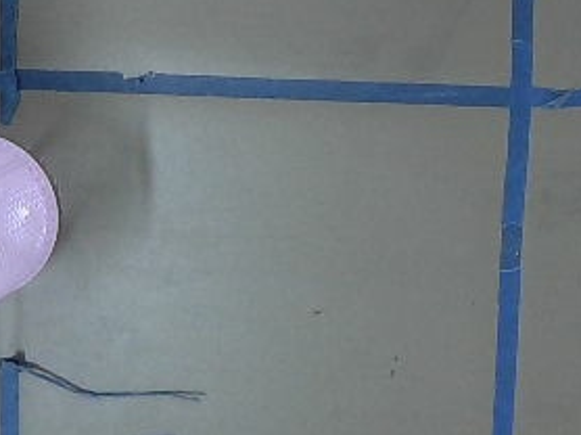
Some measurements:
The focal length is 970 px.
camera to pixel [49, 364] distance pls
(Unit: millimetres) Close to 513 mm.
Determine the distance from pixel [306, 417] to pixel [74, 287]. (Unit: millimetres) Roughly 132 mm in a straight line.
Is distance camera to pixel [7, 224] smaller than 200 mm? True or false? false
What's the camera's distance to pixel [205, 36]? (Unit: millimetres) Around 465 mm.
